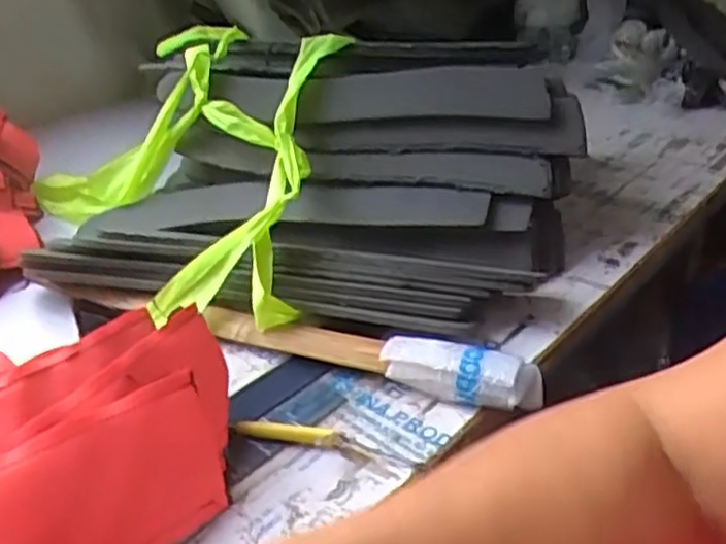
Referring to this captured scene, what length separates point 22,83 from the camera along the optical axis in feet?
3.910

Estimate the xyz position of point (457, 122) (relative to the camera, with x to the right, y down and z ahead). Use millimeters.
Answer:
(94, -149, 739)

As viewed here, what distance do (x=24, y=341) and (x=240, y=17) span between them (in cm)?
63.5

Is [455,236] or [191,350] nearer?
[191,350]

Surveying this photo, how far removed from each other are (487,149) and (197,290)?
31.5cm

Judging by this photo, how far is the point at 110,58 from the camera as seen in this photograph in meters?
1.143

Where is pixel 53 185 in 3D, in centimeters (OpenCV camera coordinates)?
(-37.1, -10.3, 89.3)

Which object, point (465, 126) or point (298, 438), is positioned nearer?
point (298, 438)

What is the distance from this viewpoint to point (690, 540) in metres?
0.305

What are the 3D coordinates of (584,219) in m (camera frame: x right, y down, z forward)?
(0.243, -0.057, 0.819)

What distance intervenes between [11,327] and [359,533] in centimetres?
52.4

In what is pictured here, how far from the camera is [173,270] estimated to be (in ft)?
2.223

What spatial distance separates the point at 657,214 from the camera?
0.838 m

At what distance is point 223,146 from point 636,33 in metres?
0.883

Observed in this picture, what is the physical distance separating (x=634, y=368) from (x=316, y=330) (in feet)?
1.562

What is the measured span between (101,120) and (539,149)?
2.625ft

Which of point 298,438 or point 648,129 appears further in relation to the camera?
point 648,129

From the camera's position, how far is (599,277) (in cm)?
71.8

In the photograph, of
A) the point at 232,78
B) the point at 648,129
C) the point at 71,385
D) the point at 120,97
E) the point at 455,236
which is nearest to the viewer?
the point at 71,385

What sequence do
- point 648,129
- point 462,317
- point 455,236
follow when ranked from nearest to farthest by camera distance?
point 462,317 → point 455,236 → point 648,129

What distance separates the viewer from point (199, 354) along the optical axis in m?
0.521

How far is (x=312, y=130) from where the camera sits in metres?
0.755

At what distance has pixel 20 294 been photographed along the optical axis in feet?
2.327
